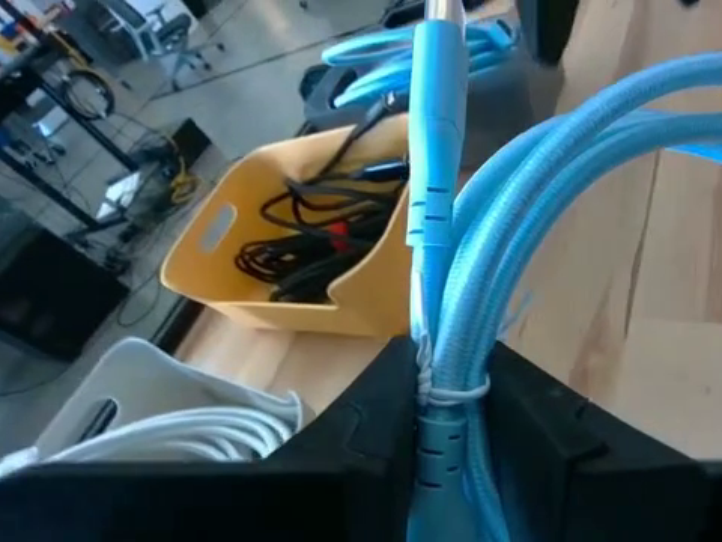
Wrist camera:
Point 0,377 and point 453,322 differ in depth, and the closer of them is point 453,322.
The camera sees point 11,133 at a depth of 3383 millimeters.
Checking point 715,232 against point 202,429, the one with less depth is point 715,232.
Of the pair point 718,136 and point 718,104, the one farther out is point 718,104.
